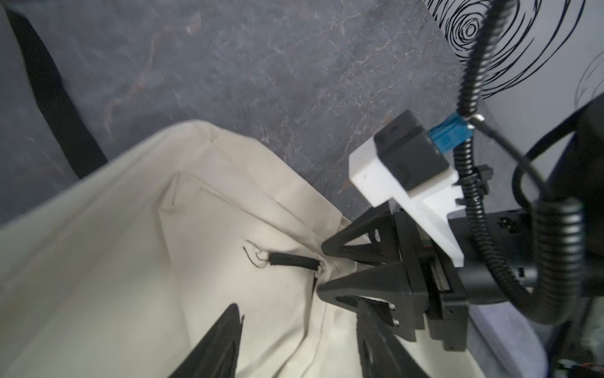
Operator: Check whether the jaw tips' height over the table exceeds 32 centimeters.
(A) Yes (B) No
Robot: B
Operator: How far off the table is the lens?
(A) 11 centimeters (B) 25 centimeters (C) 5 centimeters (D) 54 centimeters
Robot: B
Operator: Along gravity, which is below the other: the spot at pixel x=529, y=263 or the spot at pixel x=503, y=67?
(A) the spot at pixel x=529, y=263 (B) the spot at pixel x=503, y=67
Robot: B
